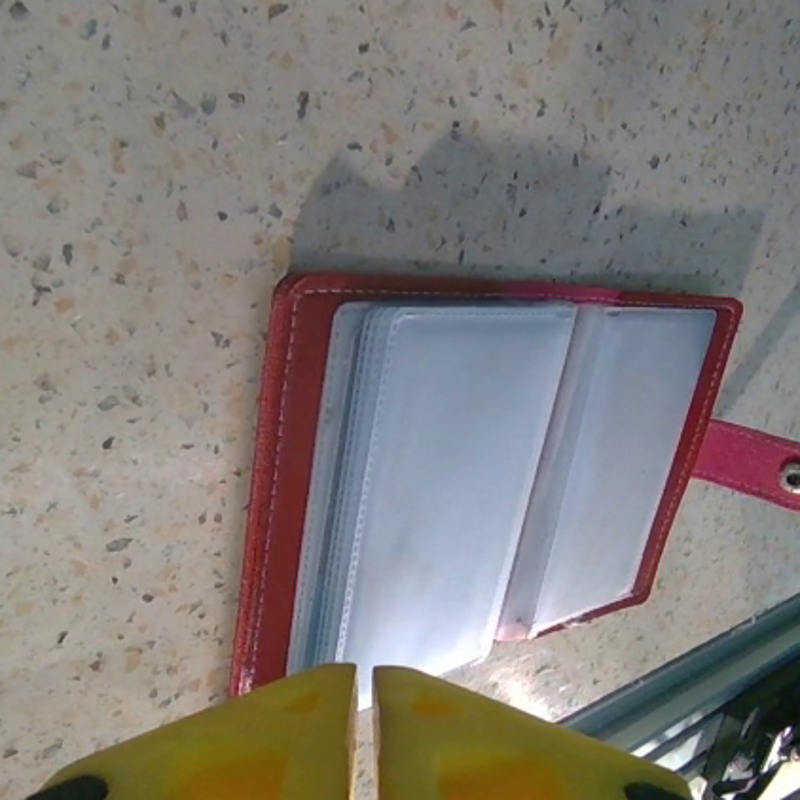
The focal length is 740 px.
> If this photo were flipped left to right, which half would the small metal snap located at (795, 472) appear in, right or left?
left
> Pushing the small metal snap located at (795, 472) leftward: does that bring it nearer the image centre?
yes
